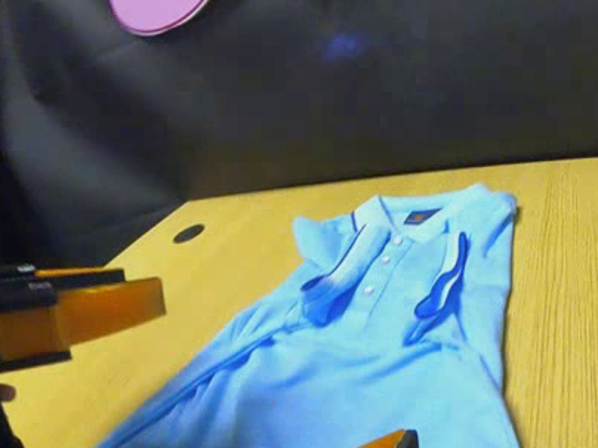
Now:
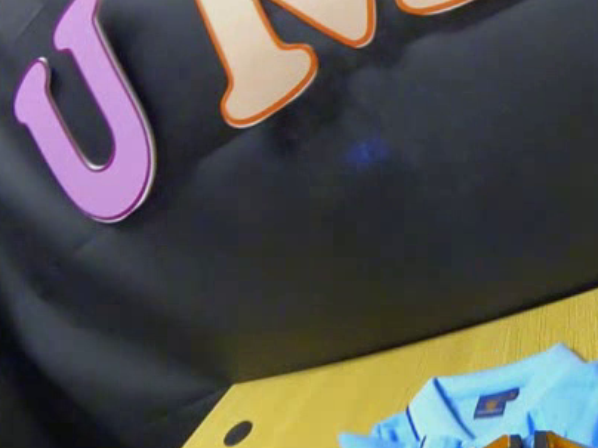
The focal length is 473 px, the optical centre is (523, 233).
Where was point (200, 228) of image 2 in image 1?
[227, 54]
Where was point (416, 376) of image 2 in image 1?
[362, 196]
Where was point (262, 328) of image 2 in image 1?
[243, 147]
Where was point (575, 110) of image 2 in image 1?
[542, 29]
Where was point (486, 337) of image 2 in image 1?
[423, 181]
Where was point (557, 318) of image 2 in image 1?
[482, 176]
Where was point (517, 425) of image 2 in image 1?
[435, 228]
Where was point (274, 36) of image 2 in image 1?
out of view
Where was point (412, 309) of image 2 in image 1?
[371, 150]
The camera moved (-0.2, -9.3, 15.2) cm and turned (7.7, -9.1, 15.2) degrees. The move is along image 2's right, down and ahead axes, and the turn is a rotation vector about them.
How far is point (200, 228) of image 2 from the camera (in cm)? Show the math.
In image 1: (227, 54)
Lens distortion: too large to triangulate
Depth ≈ 44.2 cm
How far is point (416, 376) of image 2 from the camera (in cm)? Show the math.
In image 1: (362, 196)
Lens distortion: too large to triangulate
Depth ≈ 46.8 cm
